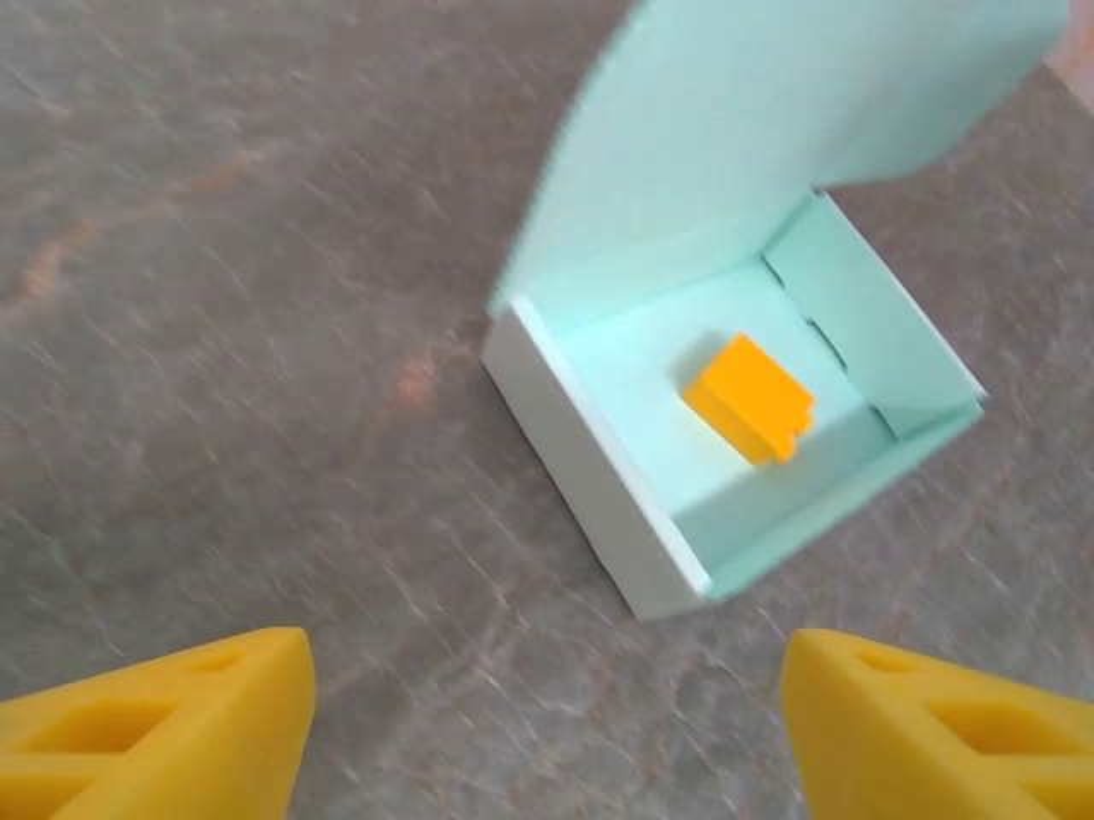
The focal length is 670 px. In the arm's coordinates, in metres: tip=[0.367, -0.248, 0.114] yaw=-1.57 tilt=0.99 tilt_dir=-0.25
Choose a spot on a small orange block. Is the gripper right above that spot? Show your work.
Small orange block: at (746, 397)
Going straight down, the gripper lands at: (418, 715)
Offset right in the picture ≈ 0.106 m
Offset up in the picture ≈ 0.105 m
Picture right, in the arm's axes = (cos(yaw), sin(yaw)) = (cos(-1.57), sin(-1.57)) = (0.001, -1.000)
Picture up, in the arm's axes = (-sin(yaw), cos(yaw)) = (1.000, 0.001)
Move = offset right * picture right + offset up * picture up = 0.106 * (0.001, -1.000) + 0.105 * (1.000, 0.001) = (0.105, -0.106) m
Target = tip + move = (0.367, -0.248) + (0.105, -0.106) = (0.472, -0.354) m
Distance to move = sqrt(0.105^2 + (-0.106)^2) = 0.149 m
Lined up (within 0.02 m)? 0.149 >= 0.02, so no
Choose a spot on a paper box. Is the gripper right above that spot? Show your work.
Paper box: at (681, 231)
Going straight down, the gripper lands at: (418, 715)
Offset right in the picture ≈ 0.066 m
Offset up in the picture ≈ 0.144 m
Picture right, in the arm's axes = (cos(yaw), sin(yaw)) = (cos(-1.57), sin(-1.57)) = (0.001, -1.000)
Picture up, in the arm's axes = (-sin(yaw), cos(yaw)) = (1.000, 0.001)
Move = offset right * picture right + offset up * picture up = 0.066 * (0.001, -1.000) + 0.144 * (1.000, 0.001) = (0.144, -0.066) m
Target = tip + move = (0.367, -0.248) + (0.144, -0.066) = (0.511, -0.314) m
Distance to move = sqrt(0.144^2 + (-0.066)^2) = 0.158 m
Lined up (within 0.02 m)? 0.158 >= 0.02, so no
